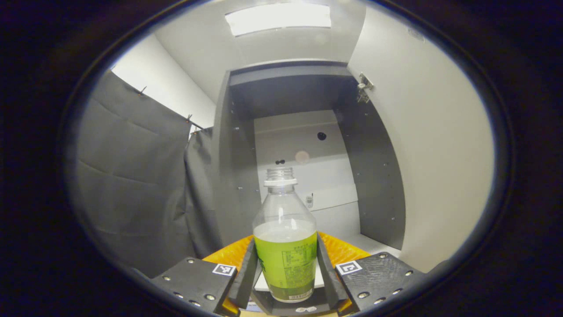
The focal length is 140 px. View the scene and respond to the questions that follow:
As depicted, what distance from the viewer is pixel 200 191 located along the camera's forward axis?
0.845 meters

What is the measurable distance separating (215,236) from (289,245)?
92.3 centimetres

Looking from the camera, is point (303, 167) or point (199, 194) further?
point (199, 194)

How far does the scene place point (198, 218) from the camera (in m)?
0.779

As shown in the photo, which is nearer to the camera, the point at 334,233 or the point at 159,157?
the point at 334,233

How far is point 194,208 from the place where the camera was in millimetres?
806

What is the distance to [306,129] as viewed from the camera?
0.520 metres

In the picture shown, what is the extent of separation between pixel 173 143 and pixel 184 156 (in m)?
0.151

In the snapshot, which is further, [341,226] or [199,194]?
[199,194]

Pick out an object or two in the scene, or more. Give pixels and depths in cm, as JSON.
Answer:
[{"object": "bottle", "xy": [285, 246], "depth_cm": 9.0}, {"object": "open cabinet", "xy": [308, 145], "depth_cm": 50.2}]

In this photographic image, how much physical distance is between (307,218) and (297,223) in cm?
1.2

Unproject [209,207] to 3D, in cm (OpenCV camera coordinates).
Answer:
(-47.9, 35.3, 80.8)

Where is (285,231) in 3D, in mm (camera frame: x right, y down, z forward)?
(3, 64, 99)

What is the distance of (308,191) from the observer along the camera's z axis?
460 millimetres

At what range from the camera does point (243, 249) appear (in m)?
0.101

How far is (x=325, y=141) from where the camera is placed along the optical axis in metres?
0.500

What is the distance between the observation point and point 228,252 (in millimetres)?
90

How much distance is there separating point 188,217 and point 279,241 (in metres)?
1.027
